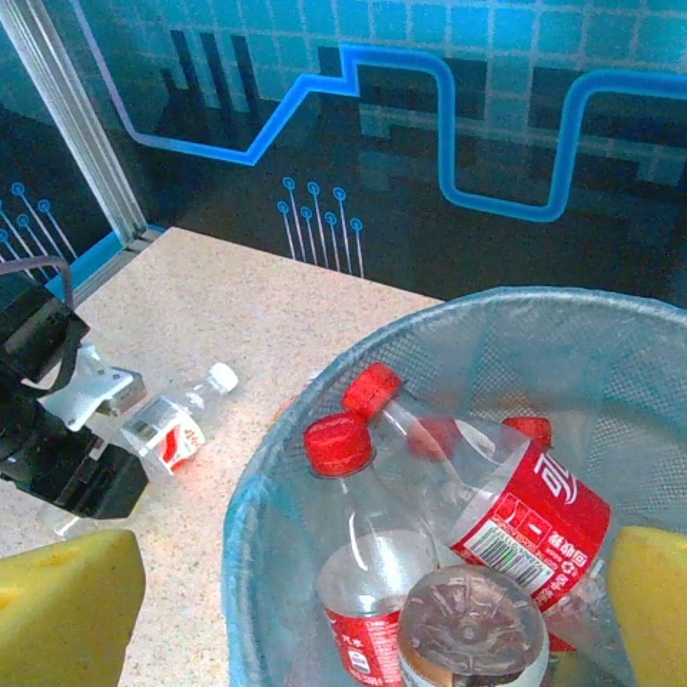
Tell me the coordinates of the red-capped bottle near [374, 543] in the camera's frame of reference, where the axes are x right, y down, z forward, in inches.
(0.2, 3.5, 10.1)
